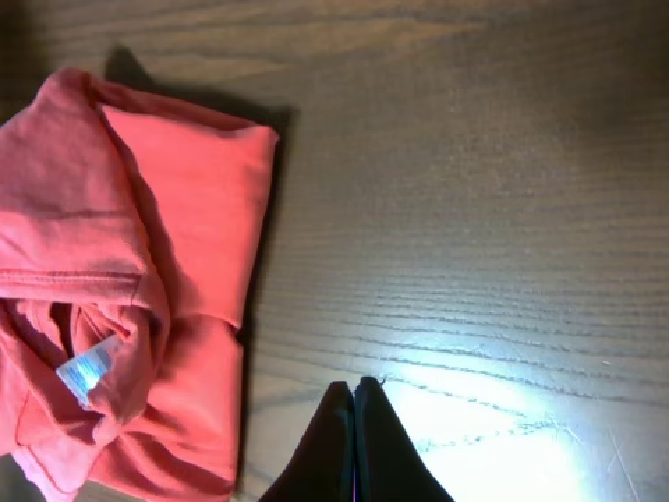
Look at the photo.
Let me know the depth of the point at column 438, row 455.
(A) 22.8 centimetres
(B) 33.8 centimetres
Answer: (A)
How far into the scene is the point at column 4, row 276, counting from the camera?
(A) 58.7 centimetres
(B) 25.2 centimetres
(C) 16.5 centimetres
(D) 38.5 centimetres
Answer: (B)
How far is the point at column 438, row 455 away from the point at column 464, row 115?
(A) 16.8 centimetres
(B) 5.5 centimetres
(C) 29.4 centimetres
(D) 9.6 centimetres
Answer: (A)
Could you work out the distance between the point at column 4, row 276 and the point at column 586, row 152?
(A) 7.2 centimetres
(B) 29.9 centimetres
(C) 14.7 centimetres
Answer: (B)
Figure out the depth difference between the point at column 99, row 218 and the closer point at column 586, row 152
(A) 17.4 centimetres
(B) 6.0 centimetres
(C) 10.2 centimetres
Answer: (B)
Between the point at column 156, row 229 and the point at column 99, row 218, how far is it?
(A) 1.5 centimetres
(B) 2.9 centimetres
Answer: (B)
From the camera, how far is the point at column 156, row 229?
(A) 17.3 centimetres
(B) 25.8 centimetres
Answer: (B)
